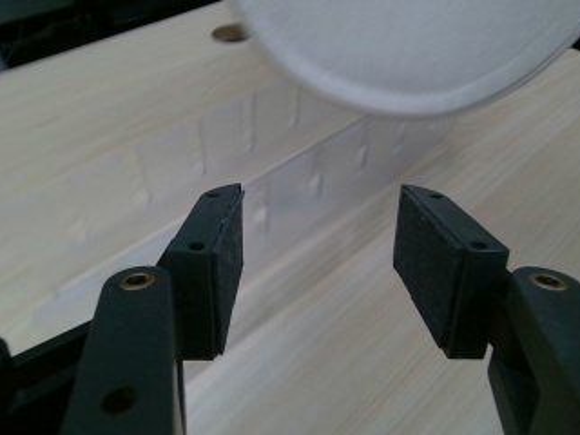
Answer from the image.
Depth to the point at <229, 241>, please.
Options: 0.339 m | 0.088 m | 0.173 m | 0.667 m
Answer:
0.088 m
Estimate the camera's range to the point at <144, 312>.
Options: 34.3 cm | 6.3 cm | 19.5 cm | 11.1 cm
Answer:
6.3 cm
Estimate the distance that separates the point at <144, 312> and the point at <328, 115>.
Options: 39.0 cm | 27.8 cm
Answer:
27.8 cm
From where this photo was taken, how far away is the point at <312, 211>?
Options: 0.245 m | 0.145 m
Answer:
0.245 m
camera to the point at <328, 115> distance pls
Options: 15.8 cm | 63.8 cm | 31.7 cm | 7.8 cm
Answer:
31.7 cm
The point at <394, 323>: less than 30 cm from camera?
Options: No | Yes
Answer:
Yes
